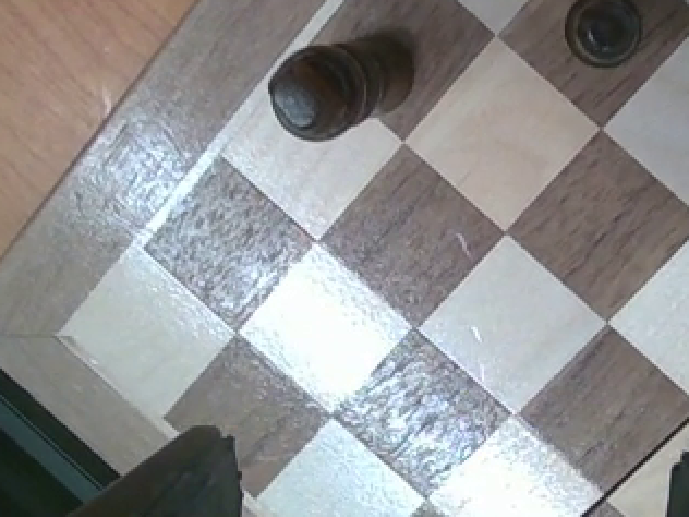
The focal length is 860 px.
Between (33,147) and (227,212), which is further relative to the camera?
(33,147)

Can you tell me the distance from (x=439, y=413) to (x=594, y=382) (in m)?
0.04

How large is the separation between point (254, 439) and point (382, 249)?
2.29 inches

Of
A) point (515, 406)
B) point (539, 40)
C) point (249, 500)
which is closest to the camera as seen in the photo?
point (539, 40)

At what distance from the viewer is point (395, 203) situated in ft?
0.62

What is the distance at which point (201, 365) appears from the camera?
213 mm

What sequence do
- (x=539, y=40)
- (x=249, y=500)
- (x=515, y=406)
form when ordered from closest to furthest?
(x=539, y=40) → (x=515, y=406) → (x=249, y=500)

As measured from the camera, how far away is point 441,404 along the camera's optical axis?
0.656ft

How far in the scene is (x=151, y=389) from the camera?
0.22 m

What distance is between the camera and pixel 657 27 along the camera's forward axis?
166mm

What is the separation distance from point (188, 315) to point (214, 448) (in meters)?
0.13

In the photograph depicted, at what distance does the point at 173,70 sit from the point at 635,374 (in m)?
0.12

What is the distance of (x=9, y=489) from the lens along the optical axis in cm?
28.3

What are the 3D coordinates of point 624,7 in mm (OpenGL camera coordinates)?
(50, 44, -144)

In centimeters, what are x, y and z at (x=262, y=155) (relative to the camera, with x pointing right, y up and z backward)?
(-1.8, 2.3, -19.6)

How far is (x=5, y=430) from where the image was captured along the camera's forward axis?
0.29m

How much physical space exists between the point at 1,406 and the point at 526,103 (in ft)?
0.66

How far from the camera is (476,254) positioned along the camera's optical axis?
0.618 ft

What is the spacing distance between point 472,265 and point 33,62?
0.13 metres

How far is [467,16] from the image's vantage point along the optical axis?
0.18 meters

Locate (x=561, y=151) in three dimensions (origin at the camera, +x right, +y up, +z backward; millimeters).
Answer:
(46, 23, -178)

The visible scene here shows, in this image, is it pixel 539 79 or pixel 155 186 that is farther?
pixel 155 186
